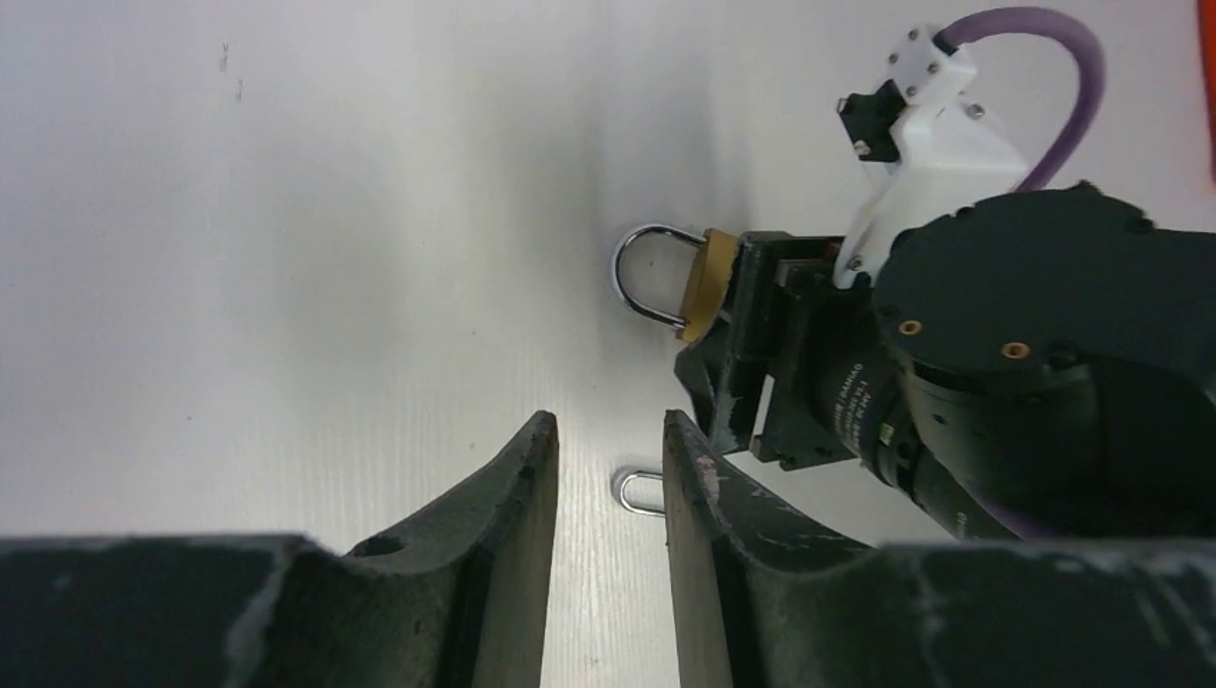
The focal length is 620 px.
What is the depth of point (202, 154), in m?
0.28
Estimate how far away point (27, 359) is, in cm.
26.1
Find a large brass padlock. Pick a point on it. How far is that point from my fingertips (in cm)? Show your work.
Where the fingertips would meet: pixel (609, 423), depth ≈ 14.9 cm
Large brass padlock: pixel (716, 244), depth ≈ 35.0 cm
Forward = object depth - fingertip depth = 35.0 - 14.9 = 20.1 cm
Right of the fingertips ≈ 5.8 cm
Down from the fingertips ≈ -7.6 cm
Distance = √(forward² + right² + down²) = √(20.1² + 5.8² + (-7.6)²) = 22.3 cm
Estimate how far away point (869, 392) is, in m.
0.21
